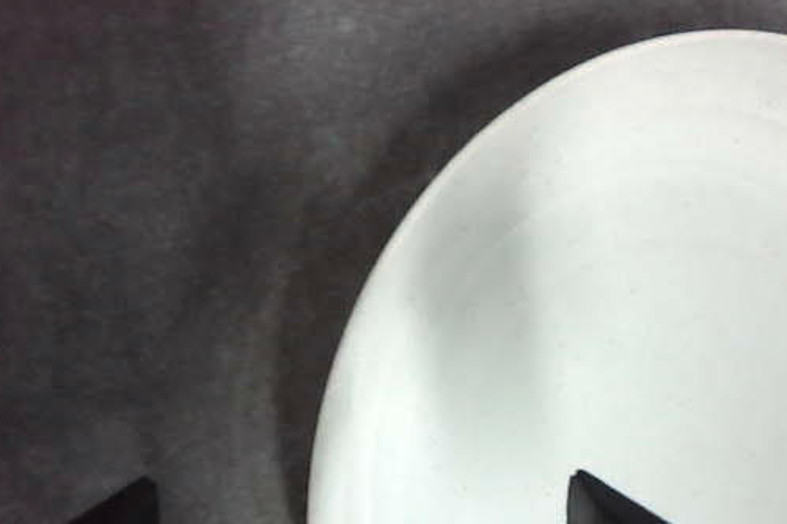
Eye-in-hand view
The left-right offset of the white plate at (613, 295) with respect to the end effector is 2.3 in right.
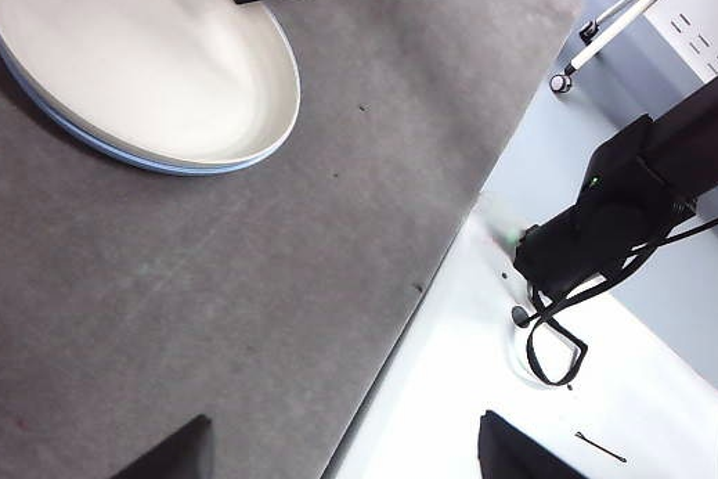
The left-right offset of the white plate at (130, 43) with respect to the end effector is 5.7 in left.
